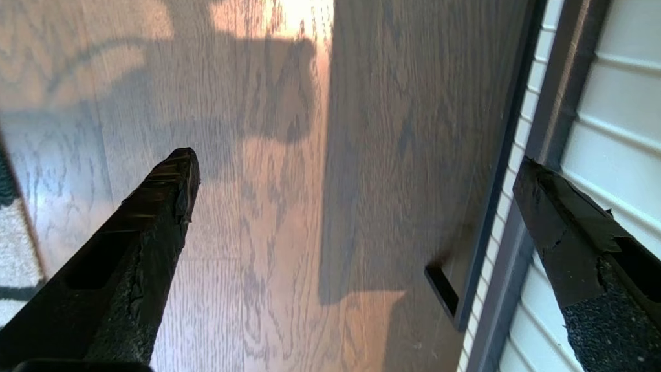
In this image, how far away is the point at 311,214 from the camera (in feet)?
1.527

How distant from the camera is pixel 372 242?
49.3 centimetres

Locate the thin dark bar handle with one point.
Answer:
[489,200]

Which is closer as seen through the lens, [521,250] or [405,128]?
[521,250]

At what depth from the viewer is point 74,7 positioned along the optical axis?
0.349 meters

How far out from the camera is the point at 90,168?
40.5 cm

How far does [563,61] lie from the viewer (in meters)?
0.266

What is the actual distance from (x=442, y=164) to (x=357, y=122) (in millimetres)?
111

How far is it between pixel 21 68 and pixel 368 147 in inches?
13.03

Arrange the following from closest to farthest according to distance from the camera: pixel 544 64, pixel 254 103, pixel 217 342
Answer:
1. pixel 544 64
2. pixel 254 103
3. pixel 217 342

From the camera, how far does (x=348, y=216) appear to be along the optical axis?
473mm

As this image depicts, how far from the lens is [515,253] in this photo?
12.71 inches

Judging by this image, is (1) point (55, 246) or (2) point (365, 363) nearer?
(1) point (55, 246)

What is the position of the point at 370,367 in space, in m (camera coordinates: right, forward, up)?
(0.056, 0.587, -0.256)

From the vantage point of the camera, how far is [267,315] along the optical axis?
1.699 feet

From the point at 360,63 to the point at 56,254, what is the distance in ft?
1.241

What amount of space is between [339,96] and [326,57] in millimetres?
40

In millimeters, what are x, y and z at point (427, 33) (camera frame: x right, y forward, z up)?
(92, 401, 146)
